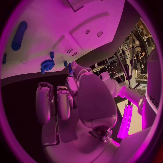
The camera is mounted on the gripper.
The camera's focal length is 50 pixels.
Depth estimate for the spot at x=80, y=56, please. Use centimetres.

The spot at x=80, y=56 sits about 25.2 cm away.

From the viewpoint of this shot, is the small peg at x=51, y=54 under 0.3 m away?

Yep

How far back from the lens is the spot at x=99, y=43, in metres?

Close to 0.178 m.

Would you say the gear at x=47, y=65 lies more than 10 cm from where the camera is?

Yep

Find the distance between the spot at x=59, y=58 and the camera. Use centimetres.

18.0 cm from the camera.

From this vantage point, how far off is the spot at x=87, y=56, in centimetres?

The depth is 28.7 cm.

